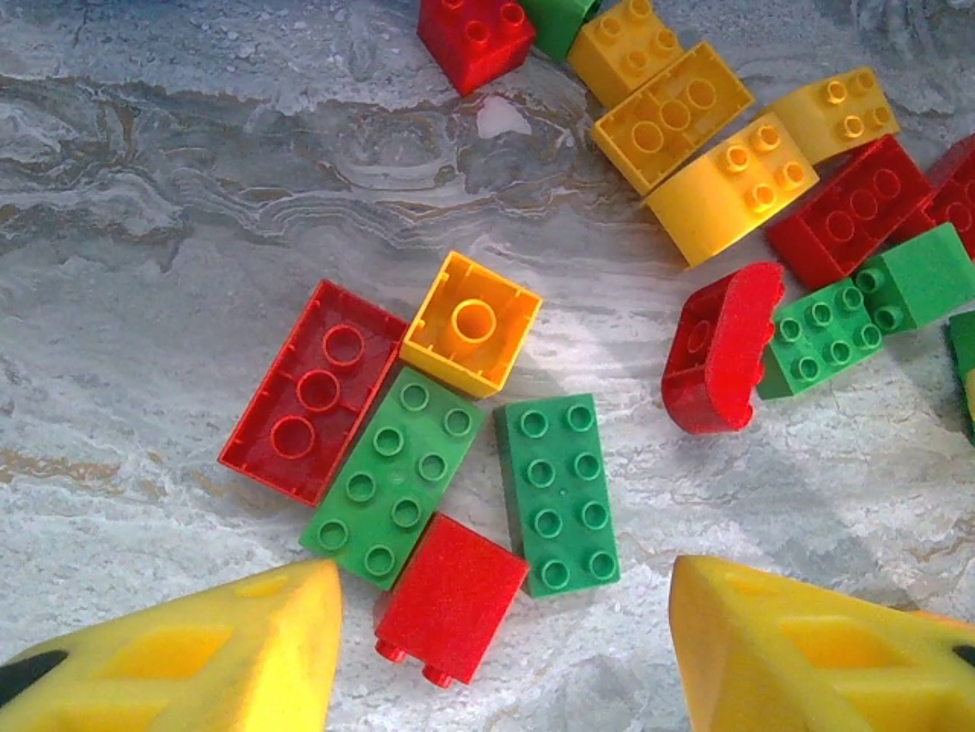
After the orange square brick at pixel [469, 321] and the long red brick at pixel [313, 391] trade places, the long red brick at pixel [313, 391] ends up on which side of where it started in the image, right or left?
A: left B: right
B: right
Should I tell a person facing the camera to turn to their left from the long red brick at pixel [313, 391] to find the orange square brick at pixel [469, 321]?
A: no B: yes
B: yes
If the green eight-stud brick at pixel [393, 478] and the green six-stud brick at pixel [559, 491] traded places in a tray, with the green six-stud brick at pixel [559, 491] moving to where the green eight-stud brick at pixel [393, 478] is, which way in the image would the green six-stud brick at pixel [559, 491] move, left or right?
A: left B: right
A: left
